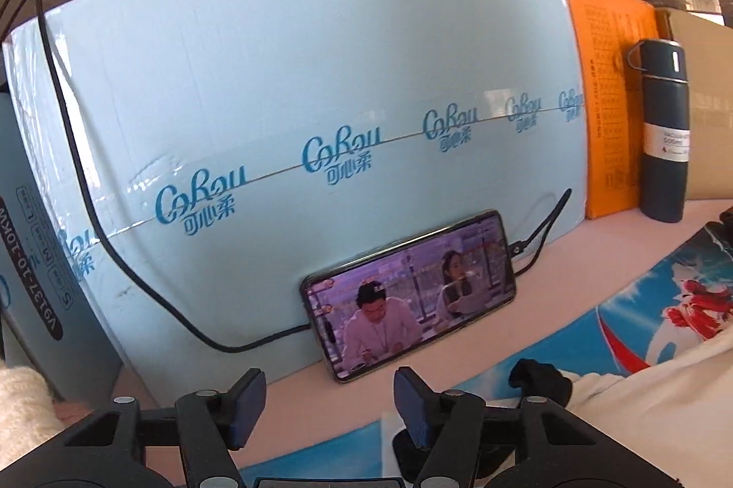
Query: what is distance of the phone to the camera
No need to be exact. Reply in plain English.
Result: The range from the camera to the phone is 25 centimeters.
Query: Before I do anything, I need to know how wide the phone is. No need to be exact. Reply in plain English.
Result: The span of the phone from edge to edge is 8 centimeters.
